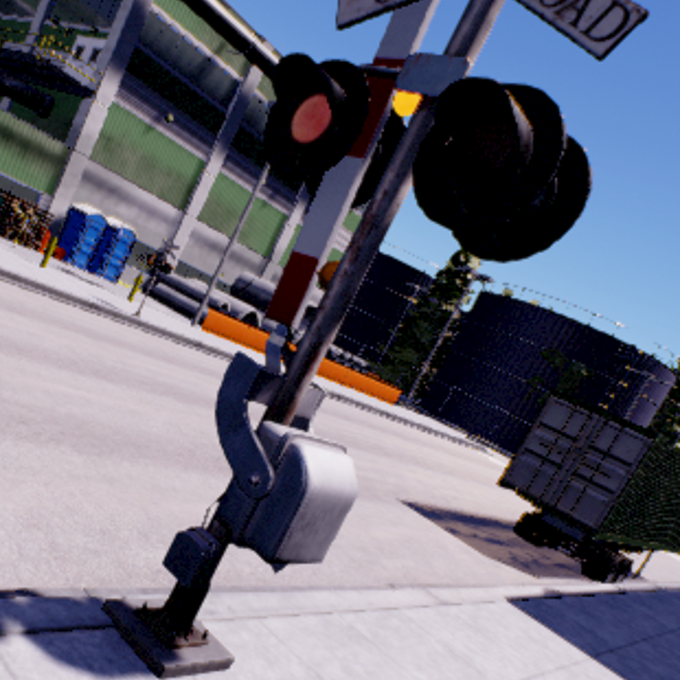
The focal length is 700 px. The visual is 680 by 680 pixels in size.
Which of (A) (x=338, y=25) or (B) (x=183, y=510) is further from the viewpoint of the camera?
(B) (x=183, y=510)

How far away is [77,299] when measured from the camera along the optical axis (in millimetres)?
21061

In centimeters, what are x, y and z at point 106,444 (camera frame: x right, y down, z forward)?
(-314, 140, 893)

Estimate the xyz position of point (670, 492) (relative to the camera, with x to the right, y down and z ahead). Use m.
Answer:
(7.76, 3.82, 18.47)

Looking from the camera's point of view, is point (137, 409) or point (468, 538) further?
point (468, 538)

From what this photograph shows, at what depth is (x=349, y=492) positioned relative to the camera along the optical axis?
13.8ft

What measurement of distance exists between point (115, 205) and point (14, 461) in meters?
32.1

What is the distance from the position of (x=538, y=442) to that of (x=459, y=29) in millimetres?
13025

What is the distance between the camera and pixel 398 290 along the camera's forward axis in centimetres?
7620

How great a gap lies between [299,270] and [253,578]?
12.6ft

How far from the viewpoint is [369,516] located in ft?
41.6

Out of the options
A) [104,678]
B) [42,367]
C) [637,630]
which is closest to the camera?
[104,678]

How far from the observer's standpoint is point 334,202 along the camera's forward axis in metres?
4.62

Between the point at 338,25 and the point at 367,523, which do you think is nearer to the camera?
the point at 338,25

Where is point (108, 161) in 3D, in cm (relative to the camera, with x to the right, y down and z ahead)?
(-1187, -900, 3537)

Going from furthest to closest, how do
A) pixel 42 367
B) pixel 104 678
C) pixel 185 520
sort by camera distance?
pixel 42 367
pixel 185 520
pixel 104 678

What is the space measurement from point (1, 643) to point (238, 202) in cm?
4101

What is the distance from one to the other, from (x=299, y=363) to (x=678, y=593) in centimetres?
2154

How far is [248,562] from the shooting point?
24.3ft

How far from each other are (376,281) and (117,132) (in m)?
43.5

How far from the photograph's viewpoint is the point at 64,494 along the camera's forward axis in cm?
660

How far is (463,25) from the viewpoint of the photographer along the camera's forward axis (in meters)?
4.39

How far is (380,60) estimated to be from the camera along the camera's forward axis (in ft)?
15.5
